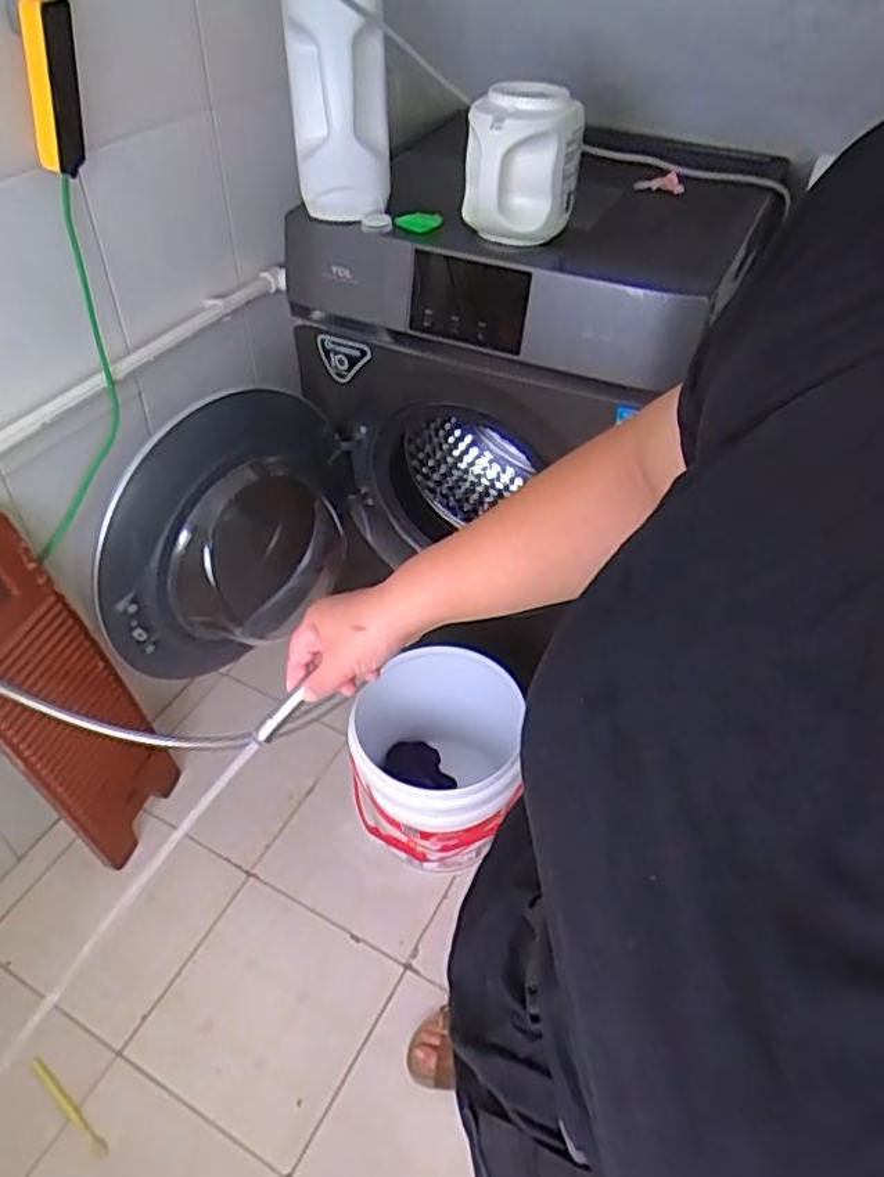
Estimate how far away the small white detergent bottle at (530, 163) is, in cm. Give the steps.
Edge pixels: (522, 80), (522, 247)
Actual span ≈ 20.3 cm
Span in pixels = 247 − 80 = 167 px
Focal length ≈ 790 px
Distance from the camera = focal length × actual span ÷ span in pixels = 790 × 20.3 ÷ 167 = 96.0 cm
